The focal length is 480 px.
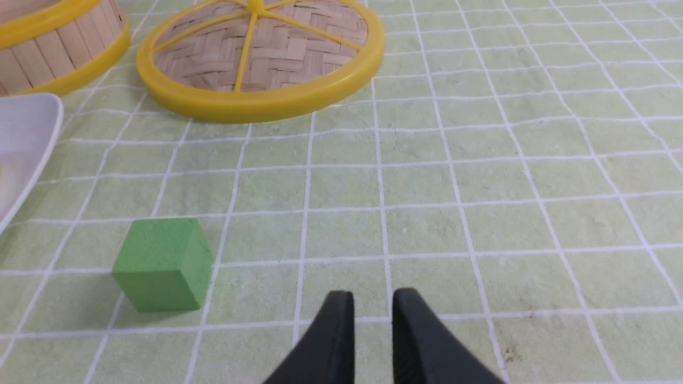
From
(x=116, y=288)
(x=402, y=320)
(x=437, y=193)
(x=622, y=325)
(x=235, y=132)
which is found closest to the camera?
(x=402, y=320)

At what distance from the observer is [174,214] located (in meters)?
0.312

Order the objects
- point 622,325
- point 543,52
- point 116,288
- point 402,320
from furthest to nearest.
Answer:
1. point 543,52
2. point 116,288
3. point 622,325
4. point 402,320

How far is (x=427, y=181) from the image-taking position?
12.75 inches

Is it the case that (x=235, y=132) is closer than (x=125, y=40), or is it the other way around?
(x=235, y=132)

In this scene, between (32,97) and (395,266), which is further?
(32,97)

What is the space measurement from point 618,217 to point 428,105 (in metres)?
0.162

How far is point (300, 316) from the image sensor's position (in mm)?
253

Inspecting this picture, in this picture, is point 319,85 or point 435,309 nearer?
point 435,309

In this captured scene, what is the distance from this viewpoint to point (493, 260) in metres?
0.274

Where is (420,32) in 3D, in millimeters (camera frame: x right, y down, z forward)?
(68, -167, 482)

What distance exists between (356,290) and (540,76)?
0.873ft

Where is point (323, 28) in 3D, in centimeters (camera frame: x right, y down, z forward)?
(-2.5, -15.6, 43.9)

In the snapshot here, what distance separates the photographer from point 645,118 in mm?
363

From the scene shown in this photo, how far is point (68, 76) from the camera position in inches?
16.72

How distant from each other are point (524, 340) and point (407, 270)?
6.9 cm

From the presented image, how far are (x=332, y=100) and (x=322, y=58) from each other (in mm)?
42

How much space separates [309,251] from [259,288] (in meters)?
0.036

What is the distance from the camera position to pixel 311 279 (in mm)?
270

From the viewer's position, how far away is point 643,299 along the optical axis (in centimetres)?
25.2

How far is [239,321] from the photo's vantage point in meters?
0.252

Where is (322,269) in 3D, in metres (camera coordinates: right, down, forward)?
(-0.017, 0.039, 0.274)

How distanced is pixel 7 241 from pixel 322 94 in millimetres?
236
